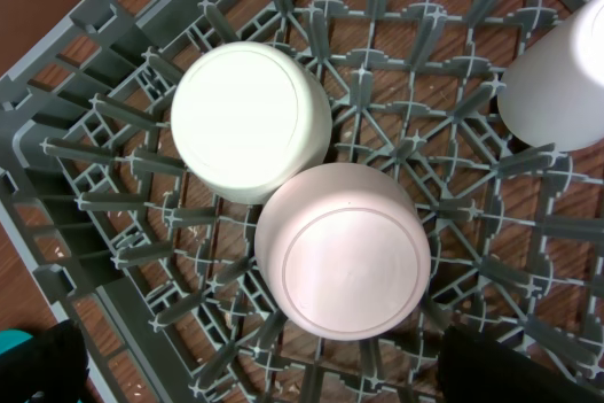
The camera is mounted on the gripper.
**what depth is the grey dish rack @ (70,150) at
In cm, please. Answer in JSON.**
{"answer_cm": 29.5}

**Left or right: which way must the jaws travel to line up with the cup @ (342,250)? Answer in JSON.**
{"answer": "right"}

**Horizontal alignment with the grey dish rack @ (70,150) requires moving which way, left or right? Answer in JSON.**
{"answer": "left"}

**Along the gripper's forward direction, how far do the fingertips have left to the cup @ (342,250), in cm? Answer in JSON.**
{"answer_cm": 11.5}

